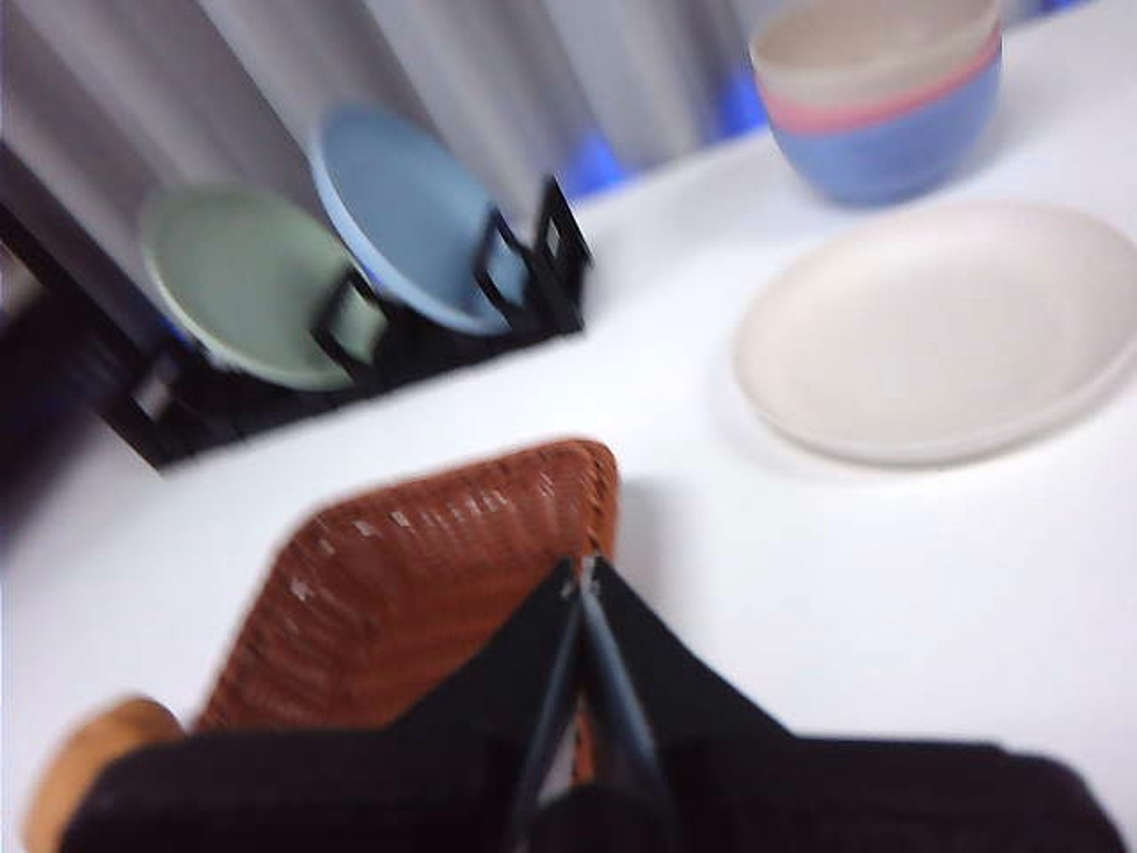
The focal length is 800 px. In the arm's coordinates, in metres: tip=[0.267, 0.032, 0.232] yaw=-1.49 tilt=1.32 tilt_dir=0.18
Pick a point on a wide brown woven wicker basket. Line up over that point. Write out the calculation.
Wide brown woven wicker basket: pixel (393, 585)
Where the gripper would land: below the picture
Error right in the picture: about -0.191 m
Error up in the picture: about 0.230 m
Picture right, in the arm's axes = (cos(yaw), sin(yaw)) = (cos(-1.49), sin(-1.49)) = (0.081, -0.997)
Picture up, in the arm's axes = (-sin(yaw), cos(yaw)) = (0.997, 0.081)
Move = error right * picture right + error up * picture up = -0.191 * (0.081, -0.997) + 0.230 * (0.997, 0.081) = (0.214, 0.209) m
Goal = tip + move = (0.267, 0.032) + (0.214, 0.209) = (0.481, 0.241) m
Length of the move = sqrt(0.214^2 + 0.209^2) = 0.299 m
Already lined up (within 0.02 m)? 0.299 >= 0.02, so no
